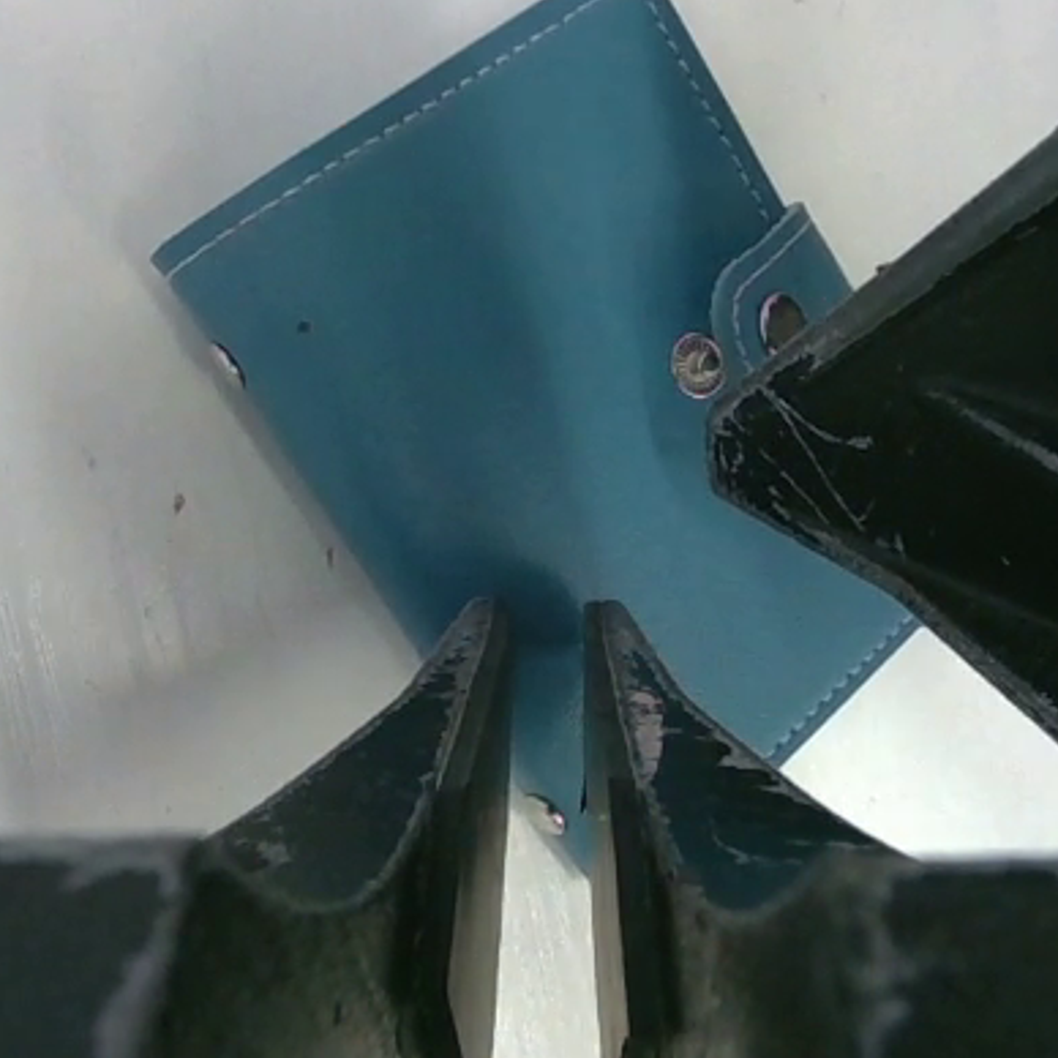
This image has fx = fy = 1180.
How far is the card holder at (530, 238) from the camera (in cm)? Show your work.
Real size: about 10.4 cm
Edge pixels: (392, 98), (799, 737)
Size in the image = sqrt((799 - 392)^2 + (737 - 98)^2) = 758 px
Depth = focal length * real size / size in the image = 1180 * 10.4 / 758 = 16.2 cm
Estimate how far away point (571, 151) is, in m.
0.158
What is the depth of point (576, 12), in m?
0.159
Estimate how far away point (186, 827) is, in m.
0.143
